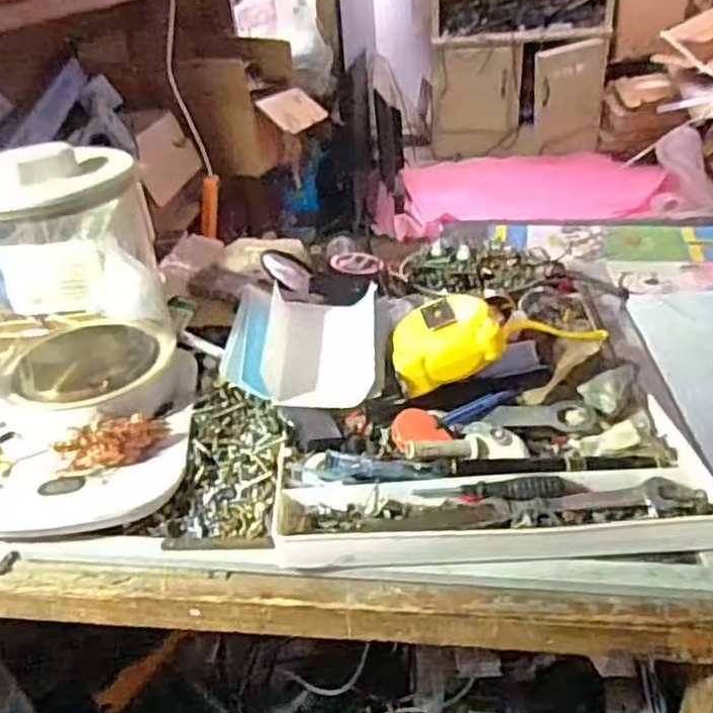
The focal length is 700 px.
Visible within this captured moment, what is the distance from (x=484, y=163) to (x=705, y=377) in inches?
48.90

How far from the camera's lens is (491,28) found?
2.466 m

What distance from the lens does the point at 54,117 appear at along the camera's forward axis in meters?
1.422

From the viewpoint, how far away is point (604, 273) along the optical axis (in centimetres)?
173.9

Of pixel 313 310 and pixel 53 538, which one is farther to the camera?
pixel 313 310

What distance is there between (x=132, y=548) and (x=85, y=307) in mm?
265

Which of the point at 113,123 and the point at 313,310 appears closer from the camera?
the point at 313,310

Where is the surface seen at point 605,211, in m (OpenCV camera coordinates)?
(0.744, -0.438, 2.161)

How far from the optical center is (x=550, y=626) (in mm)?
414

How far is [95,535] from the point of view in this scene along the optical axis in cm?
46.9

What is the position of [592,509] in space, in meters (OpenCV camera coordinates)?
(0.144, 0.094, 0.446)

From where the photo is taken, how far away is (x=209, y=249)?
2.564ft

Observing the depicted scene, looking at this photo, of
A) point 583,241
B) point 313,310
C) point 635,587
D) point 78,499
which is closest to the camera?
point 635,587

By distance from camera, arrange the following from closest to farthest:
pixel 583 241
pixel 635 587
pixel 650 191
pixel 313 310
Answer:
pixel 635 587 < pixel 313 310 < pixel 583 241 < pixel 650 191

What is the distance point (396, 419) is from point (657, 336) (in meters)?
1.230

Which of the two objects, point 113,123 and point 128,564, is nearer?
point 128,564

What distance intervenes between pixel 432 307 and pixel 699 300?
1223mm

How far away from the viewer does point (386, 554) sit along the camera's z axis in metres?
0.432

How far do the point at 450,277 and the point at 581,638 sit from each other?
1.094ft

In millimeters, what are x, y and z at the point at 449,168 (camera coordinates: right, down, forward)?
(315, -645, 2414)

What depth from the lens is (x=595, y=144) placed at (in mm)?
2555

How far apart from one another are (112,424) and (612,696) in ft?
1.607

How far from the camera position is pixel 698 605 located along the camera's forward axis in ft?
1.364
